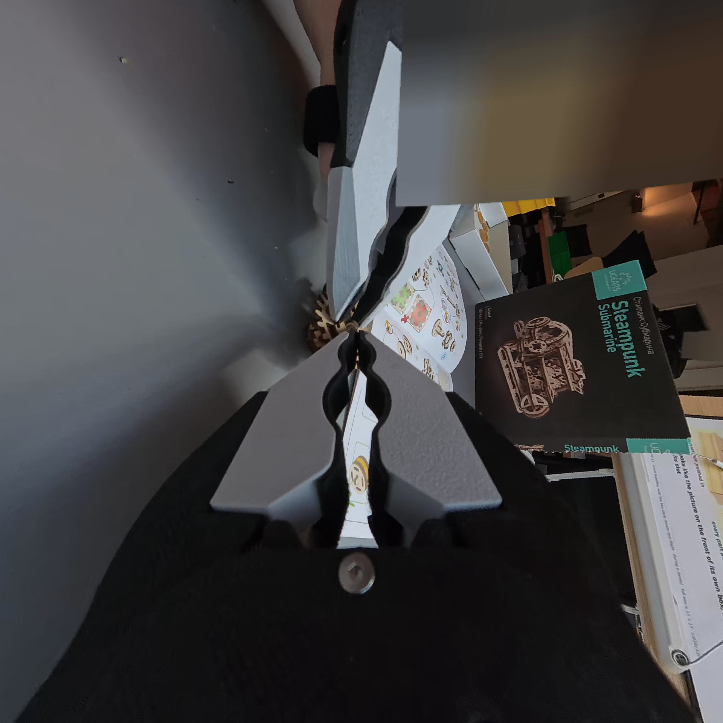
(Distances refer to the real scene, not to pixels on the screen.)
Q: Please give distance of the spot at <26, 277> from the spot at <192, 311>.
A: ~1.8 inches
Q: How much distance lies between the spot at <258, 414> and the spot at <551, 310>, point to point?
A: ~14.7 inches
Q: Next, the distance between the spot at <52, 573> and the spot at <94, 50>.
A: ~6.7 inches
